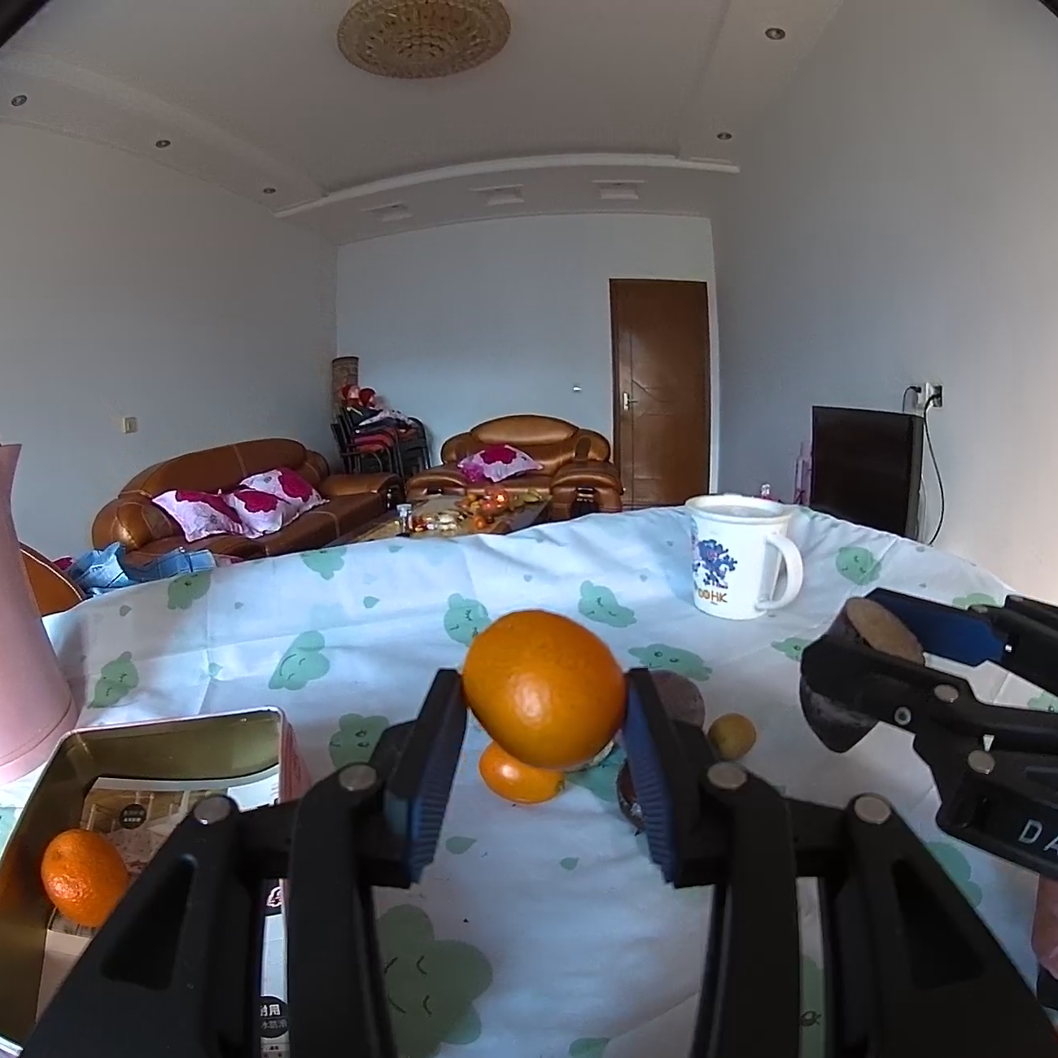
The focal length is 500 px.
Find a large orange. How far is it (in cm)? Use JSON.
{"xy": [544, 700], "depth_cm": 10.1}
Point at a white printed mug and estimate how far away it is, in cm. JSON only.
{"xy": [744, 557], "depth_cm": 39.6}
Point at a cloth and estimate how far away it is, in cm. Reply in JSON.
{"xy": [394, 618], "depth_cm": 40.5}
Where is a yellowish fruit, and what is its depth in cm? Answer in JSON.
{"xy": [732, 736], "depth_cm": 24.1}
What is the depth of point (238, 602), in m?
0.367
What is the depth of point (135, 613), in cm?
32.4
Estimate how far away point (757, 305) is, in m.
2.890
